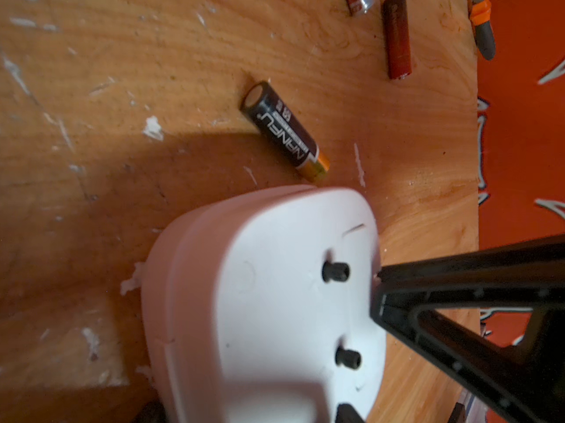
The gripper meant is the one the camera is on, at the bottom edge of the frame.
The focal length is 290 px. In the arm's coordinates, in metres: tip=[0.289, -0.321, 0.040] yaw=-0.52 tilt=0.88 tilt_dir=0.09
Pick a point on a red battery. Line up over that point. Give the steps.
Red battery: at (396, 25)
Where the gripper would land: (251, 418)
Error right in the picture ≈ 0.148 m
Error up in the picture ≈ 0.195 m
Picture right, in the arm's axes = (cos(yaw), sin(yaw)) = (cos(-0.52), sin(-0.52)) = (0.868, -0.497)
Picture up, in the arm's axes = (-sin(yaw), cos(yaw)) = (0.497, 0.868)
Move = error right × picture right + error up × picture up = 0.148 × (0.868, -0.497) + 0.195 × (0.497, 0.868) = (0.225, 0.096) m
Target = tip + move = (0.289, -0.321) + (0.225, 0.096) = (0.514, -0.225) m
Length of the move = √(0.225² + 0.096²) = 0.245 m
Lined up to begin with (within 0.02 m)? 0.245 ≥ 0.02, so no
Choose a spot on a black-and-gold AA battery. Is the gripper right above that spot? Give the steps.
Black-and-gold AA battery: at (264, 109)
Where the gripper would land: (251, 418)
Error right in the picture ≈ 0.017 m
Error up in the picture ≈ 0.102 m
Picture right, in the arm's axes = (cos(yaw), sin(yaw)) = (cos(-0.52), sin(-0.52)) = (0.868, -0.497)
Picture up, in the arm's axes = (-sin(yaw), cos(yaw)) = (0.497, 0.868)
Move = error right × picture right + error up × picture up = 0.017 × (0.868, -0.497) + 0.102 × (0.497, 0.868) = (0.065, 0.080) m
Target = tip + move = (0.289, -0.321) + (0.065, 0.080) = (0.354, -0.241) m
Length of the move = √(0.065² + 0.080²) = 0.103 m
Lined up (within 0.02 m)? 0.103 ≥ 0.02, so no
